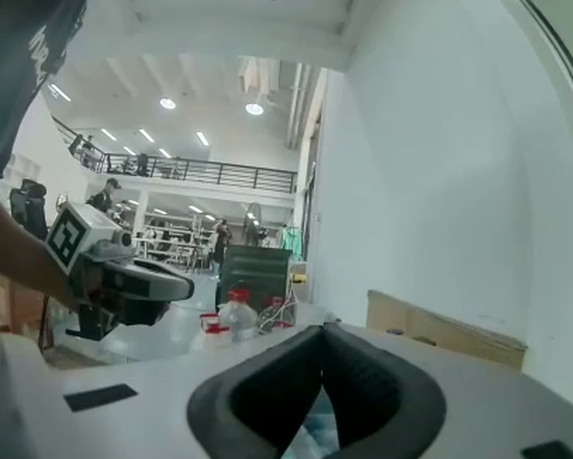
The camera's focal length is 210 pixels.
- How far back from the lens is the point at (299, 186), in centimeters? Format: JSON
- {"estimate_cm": 584.6}
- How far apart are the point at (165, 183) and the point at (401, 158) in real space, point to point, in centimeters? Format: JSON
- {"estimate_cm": 690.0}
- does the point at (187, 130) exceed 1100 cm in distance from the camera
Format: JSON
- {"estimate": false}
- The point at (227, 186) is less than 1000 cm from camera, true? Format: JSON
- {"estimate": true}
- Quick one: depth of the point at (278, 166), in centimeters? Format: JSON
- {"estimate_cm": 624.0}
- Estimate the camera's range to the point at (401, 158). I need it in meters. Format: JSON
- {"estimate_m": 0.634}
